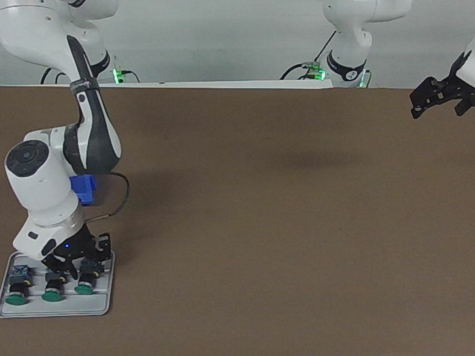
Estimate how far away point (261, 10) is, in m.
1.731
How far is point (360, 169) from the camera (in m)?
1.071
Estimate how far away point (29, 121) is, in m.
1.152
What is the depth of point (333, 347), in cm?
81.4
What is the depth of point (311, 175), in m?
1.067
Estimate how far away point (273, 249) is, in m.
0.941
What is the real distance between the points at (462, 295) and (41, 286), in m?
0.917
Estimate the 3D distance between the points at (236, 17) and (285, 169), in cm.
95.4
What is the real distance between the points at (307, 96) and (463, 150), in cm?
45.7
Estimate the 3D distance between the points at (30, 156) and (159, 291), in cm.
41.1
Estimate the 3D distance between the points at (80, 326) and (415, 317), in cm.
70.3
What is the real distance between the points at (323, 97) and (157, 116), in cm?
50.7
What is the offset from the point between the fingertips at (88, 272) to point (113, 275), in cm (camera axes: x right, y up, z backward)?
5.1, -0.9, -0.8
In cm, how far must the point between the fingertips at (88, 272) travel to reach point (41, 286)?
10.2
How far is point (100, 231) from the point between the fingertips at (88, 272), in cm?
10.6
